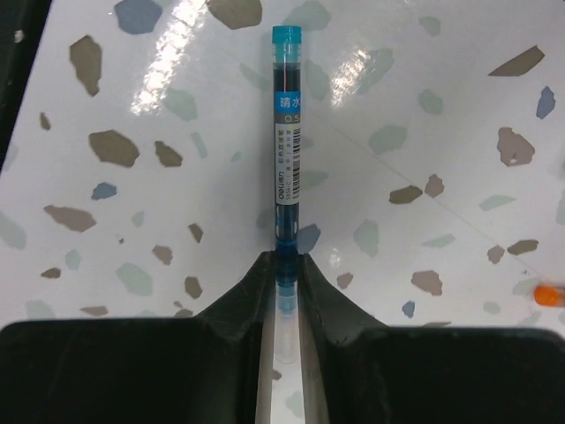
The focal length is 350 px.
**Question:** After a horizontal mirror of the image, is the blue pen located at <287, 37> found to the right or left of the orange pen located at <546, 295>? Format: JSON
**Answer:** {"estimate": "right"}

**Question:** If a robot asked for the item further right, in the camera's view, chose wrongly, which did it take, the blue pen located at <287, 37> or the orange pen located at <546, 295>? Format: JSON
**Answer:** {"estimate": "the blue pen"}

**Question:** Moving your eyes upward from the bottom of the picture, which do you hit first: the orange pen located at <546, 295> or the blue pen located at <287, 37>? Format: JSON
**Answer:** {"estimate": "the orange pen"}

